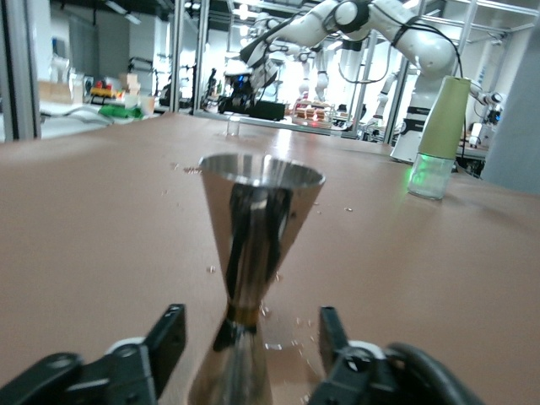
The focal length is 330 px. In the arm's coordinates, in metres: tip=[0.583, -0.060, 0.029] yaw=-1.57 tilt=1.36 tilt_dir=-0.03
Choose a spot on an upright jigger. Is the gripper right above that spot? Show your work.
Upright jigger: pixel (257, 252)
Spot straight below the gripper: (246, 377)
Offset right in the picture ≈ -0.002 m
Offset up in the picture ≈ -0.029 m (measured parallel to the ground, though from here the point appears above the landing spot)
Picture right, in the arm's axes = (cos(yaw), sin(yaw)) = (cos(-1.57), sin(-1.57)) = (0.001, -1.000)
Picture up, in the arm's axes = (-sin(yaw), cos(yaw)) = (1.000, 0.001)
Move = offset right × picture right + offset up × picture up = -0.002 × (0.001, -1.000) + (-0.029) × (1.000, 0.001) = (-0.029, 0.002) m
Goal = tip + move = (0.583, -0.060) + (-0.029, 0.002) = (0.554, -0.058) m
Length of the move = √((-0.029)² + 0.002²) = 0.029 m
Lined up (within 0.02 m)? 0.029 ≥ 0.02, so no
